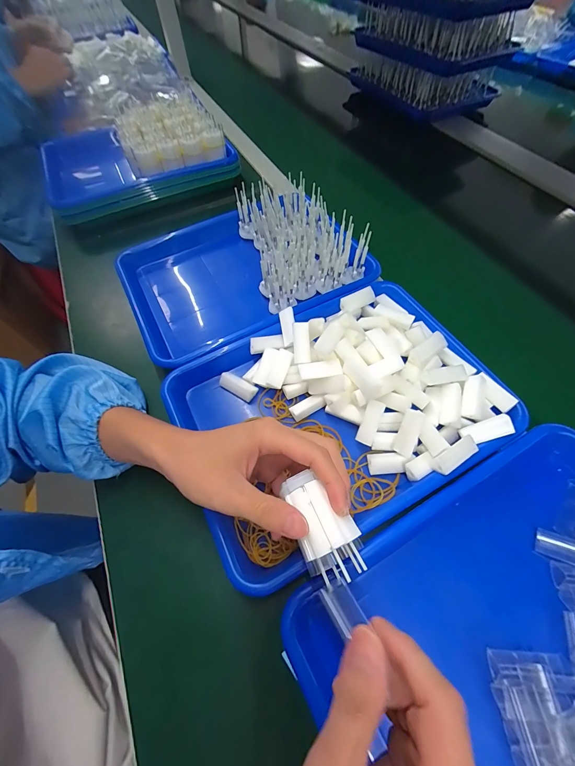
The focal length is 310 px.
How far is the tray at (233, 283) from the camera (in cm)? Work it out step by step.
Edges: (137, 326), (368, 224)
Real span ≈ 36.7 cm
Span in the image = √((368 - 137)² + (326 - 224)²) = 253 px
Distance from the camera = focal length × real span / span in the image = 310 × 36.7 / 253 = 45.0 cm
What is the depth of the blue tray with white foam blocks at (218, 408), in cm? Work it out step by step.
Edges: (233, 586), (524, 406)
Real span ≈ 37.2 cm
Span in the image = √((524 - 233)² + (586 - 406)²) = 342 px
Distance from the camera = focal length × real span / span in the image = 310 × 37.2 / 342 = 33.7 cm
